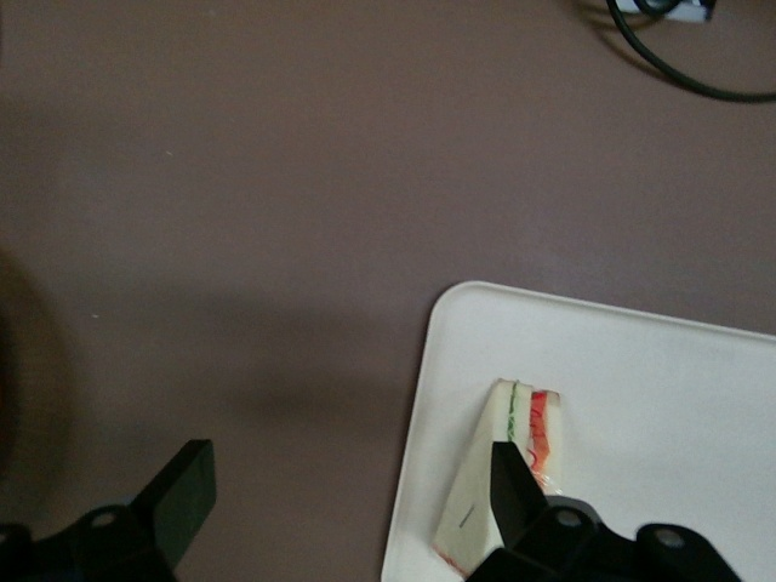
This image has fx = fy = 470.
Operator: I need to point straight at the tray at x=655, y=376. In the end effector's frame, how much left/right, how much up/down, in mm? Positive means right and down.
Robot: (214, 39)
